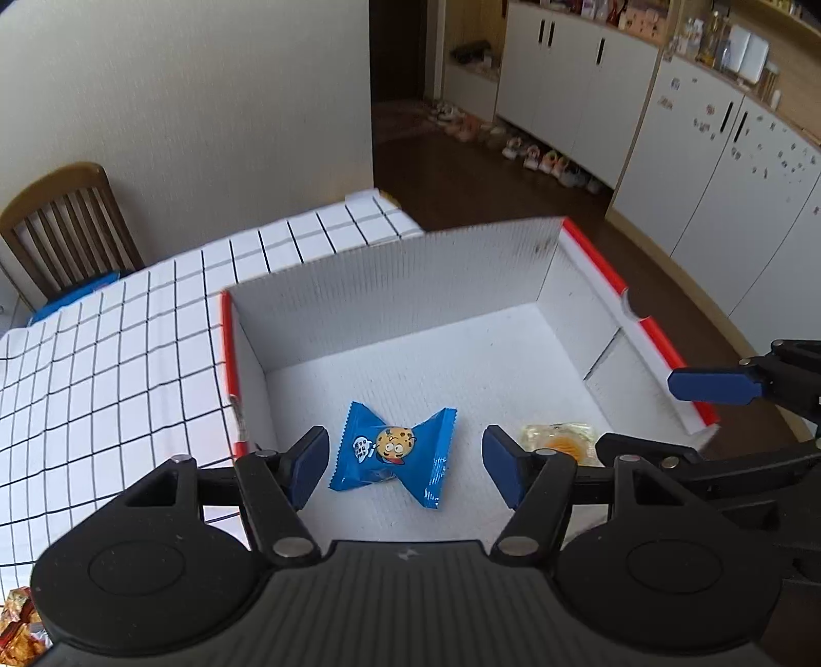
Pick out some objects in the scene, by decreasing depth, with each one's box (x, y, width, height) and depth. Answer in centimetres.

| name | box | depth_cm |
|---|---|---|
| shoe | [455, 114, 26, 29] | 219.7 |
| shoe | [485, 126, 25, 25] | 209.3 |
| shoe | [502, 137, 21, 23] | 203.1 |
| shoe | [523, 144, 17, 27] | 197.8 |
| shoe | [538, 150, 21, 24] | 192.9 |
| shoe | [558, 164, 31, 24] | 186.2 |
| white cabinet | [496, 3, 56, 127] | 150.3 |
| white cabinet | [531, 12, 72, 144] | 135.1 |
| white cabinet | [571, 28, 86, 159] | 121.1 |
| white cabinet | [613, 57, 130, 198] | 103.3 |
| white cardboard box | [223, 218, 494, 331] | 36.2 |
| blue snack packet | [329, 402, 128, 106] | 25.0 |

